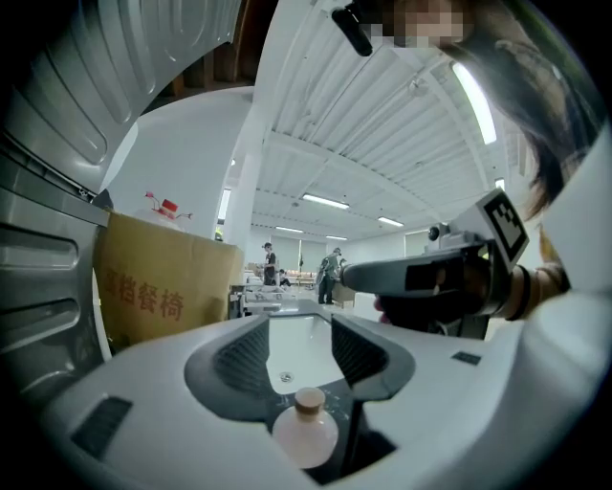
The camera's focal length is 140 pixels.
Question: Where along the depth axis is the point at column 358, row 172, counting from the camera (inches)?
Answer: ~86.7 in

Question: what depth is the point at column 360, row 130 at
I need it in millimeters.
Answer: ~1535 mm

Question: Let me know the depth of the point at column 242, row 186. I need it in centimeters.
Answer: ~174.1 cm

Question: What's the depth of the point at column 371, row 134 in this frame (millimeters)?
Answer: ~1587 mm

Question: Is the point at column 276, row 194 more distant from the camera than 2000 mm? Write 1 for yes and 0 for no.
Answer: 1

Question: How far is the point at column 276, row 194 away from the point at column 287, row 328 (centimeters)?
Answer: ~328.9 cm

